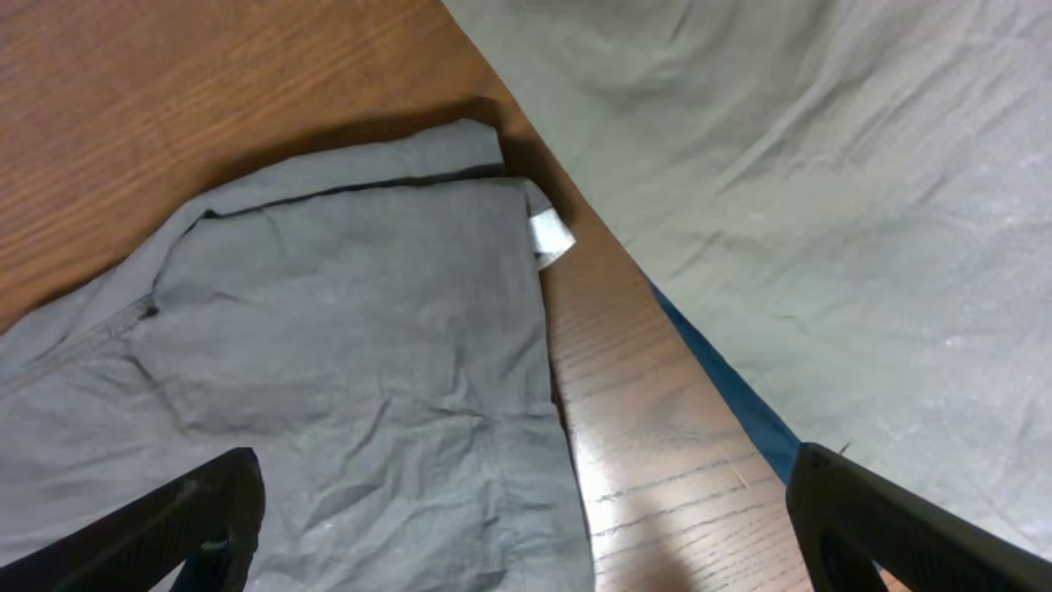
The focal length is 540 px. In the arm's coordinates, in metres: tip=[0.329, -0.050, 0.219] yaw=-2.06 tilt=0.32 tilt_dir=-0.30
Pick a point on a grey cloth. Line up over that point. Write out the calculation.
Grey cloth: pixel (313, 329)
Spot straight below the gripper: (546, 308)
Offset right in the picture ~ -0.147 m
Offset up in the picture ~ -0.017 m
Picture right, in the arm's axes = (cos(yaw), sin(yaw)) = (cos(-2.06), sin(-2.06)) = (-0.470, -0.883)
Picture up, in the arm's axes = (-sin(yaw), cos(yaw)) = (0.883, -0.470)
Move = offset right * picture right + offset up * picture up = -0.147 * (-0.470, -0.883) + (-0.017) * (0.883, -0.470) = (0.054, 0.138) m
New position = tip + move = (0.329, -0.050) + (0.054, 0.138) = (0.383, 0.088) m
Distance to move = sqrt(0.054**2 + 0.138**2) = 0.148 m
Lined up before moving (within 0.02 m)? 0.148 >= 0.02, so no
